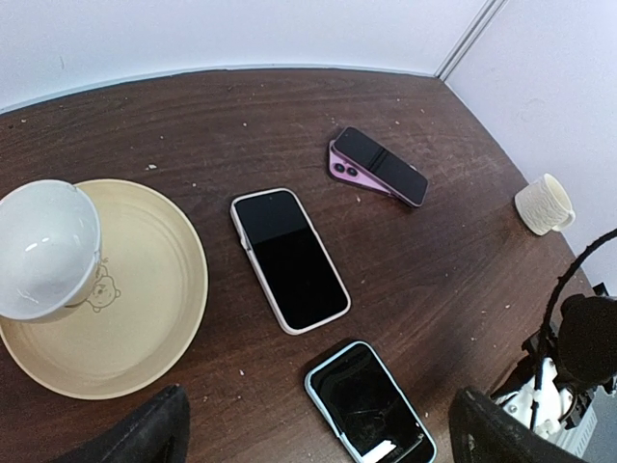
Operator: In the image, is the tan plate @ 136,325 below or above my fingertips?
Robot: Above.
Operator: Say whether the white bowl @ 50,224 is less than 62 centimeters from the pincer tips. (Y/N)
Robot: Y.
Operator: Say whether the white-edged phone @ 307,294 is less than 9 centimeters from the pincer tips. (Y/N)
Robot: N.
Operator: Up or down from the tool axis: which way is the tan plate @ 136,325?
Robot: Down.
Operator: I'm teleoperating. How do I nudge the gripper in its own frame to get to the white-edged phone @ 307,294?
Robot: Left by 1.3 centimeters, down by 8.5 centimeters and forward by 19.5 centimeters.
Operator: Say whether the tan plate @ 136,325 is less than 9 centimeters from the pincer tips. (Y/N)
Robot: N.
